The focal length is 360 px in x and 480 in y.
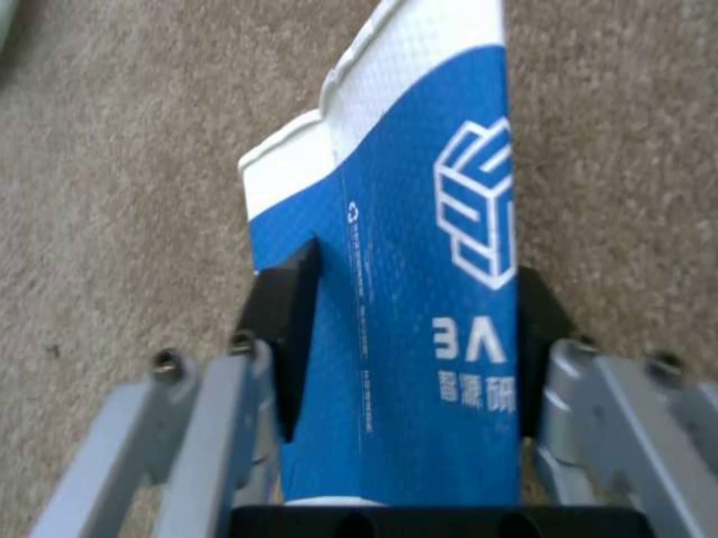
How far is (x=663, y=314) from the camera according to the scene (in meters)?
0.10

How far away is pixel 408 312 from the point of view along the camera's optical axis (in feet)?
0.34

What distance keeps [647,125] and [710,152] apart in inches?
0.62

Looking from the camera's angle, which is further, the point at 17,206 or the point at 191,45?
the point at 17,206

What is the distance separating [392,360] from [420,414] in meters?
0.01

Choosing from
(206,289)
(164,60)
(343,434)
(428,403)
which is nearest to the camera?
(428,403)

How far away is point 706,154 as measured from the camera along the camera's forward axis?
0.10 meters

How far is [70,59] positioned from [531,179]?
280 millimetres

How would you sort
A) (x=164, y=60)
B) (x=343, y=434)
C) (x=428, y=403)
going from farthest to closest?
(x=164, y=60)
(x=343, y=434)
(x=428, y=403)

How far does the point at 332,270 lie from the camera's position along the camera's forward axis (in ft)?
0.41

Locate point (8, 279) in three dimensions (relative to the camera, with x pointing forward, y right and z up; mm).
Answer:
(218, -214, -5)

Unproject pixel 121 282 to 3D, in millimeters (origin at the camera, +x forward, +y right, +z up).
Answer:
(179, -119, -6)

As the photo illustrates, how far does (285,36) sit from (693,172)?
6.05 inches

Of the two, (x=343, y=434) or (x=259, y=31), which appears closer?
(x=343, y=434)

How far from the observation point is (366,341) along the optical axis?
4.60 inches

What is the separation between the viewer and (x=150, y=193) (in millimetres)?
181

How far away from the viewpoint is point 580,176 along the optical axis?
109 mm

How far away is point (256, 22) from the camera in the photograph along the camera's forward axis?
0.562ft

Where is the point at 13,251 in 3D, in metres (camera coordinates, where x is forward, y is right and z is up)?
(0.221, -0.213, 0.008)

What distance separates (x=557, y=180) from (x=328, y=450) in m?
0.10

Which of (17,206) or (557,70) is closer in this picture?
(557,70)

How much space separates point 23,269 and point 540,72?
283 millimetres

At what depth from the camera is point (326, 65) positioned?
152mm
